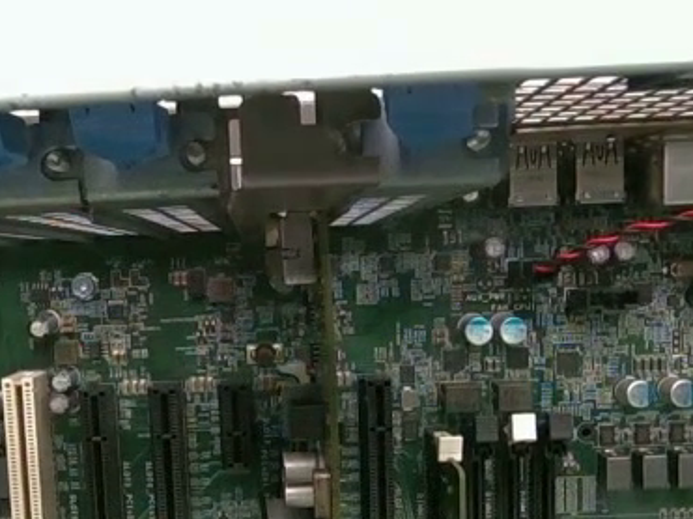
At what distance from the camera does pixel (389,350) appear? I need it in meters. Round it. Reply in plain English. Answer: The camera sees pixel (389,350) at a depth of 0.22 m.
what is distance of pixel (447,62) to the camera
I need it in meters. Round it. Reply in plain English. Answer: In camera coordinates, pixel (447,62) has a depth of 0.07 m.
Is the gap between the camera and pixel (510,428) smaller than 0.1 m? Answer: No
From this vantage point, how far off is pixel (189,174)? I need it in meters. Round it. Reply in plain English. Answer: Pixel (189,174) has a depth from the camera of 0.11 m.
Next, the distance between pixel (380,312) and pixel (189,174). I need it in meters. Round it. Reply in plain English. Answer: The distance from pixel (380,312) to pixel (189,174) is 0.12 m.
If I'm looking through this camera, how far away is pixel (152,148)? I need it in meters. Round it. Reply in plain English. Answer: Relative to the camera, pixel (152,148) sits at a depth of 0.10 m.
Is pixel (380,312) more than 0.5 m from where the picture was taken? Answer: No
